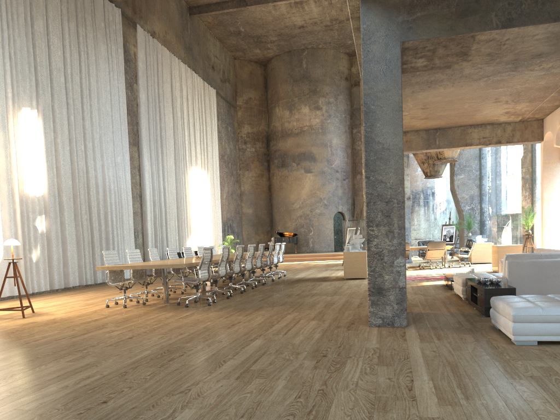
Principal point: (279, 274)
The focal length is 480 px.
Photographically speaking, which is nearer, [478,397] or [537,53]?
[478,397]

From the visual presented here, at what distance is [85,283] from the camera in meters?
13.4

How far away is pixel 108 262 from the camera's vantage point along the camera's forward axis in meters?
8.67

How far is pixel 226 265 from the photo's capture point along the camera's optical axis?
378 inches

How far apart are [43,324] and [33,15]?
28.7 feet

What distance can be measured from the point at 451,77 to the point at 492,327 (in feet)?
17.0

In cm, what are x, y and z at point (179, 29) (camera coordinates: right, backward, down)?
(-424, -2018, -1032)

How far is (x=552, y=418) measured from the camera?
2729 millimetres

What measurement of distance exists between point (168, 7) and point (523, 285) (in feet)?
59.1

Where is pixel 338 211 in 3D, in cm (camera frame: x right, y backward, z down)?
(333, -2752, -361)

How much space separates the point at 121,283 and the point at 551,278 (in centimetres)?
710

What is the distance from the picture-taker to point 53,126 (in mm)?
12286

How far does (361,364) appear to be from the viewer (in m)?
4.06

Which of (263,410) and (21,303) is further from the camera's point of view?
(21,303)

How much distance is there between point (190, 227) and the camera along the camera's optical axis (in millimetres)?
20351

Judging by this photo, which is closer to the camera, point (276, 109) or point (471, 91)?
point (471, 91)

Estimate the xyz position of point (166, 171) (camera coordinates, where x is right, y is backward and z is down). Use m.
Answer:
(-4.34, -18.40, -3.96)

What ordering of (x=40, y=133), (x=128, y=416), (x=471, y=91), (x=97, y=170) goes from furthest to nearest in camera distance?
(x=97, y=170) → (x=40, y=133) → (x=471, y=91) → (x=128, y=416)

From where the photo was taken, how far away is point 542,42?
18.4ft

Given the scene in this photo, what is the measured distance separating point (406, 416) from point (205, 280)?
6206mm

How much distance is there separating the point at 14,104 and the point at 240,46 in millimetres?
17423

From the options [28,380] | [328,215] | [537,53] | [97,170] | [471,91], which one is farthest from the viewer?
[328,215]

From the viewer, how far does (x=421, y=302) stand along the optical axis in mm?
7728
